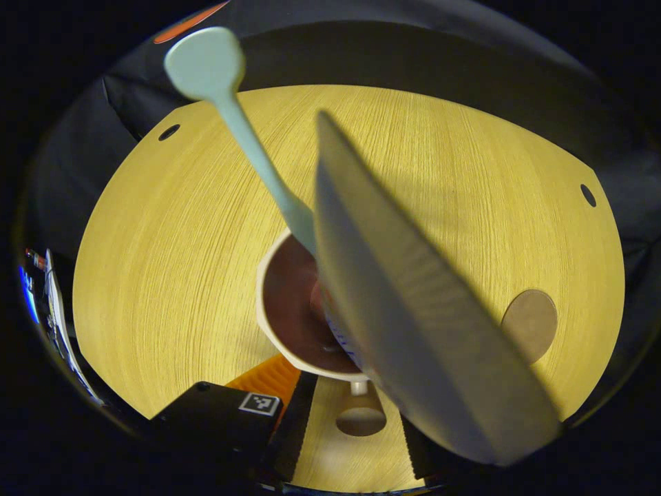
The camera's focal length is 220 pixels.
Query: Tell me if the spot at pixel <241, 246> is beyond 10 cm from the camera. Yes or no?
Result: Yes
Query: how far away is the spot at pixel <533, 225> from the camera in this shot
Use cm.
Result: 17.5 cm
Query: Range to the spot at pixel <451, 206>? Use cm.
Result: 19.4 cm
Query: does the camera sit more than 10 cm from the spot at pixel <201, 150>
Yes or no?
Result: Yes
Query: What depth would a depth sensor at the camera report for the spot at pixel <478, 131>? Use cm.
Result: 23.4 cm
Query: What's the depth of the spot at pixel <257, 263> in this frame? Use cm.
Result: 19.5 cm
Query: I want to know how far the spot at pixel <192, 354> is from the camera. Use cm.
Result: 17.1 cm
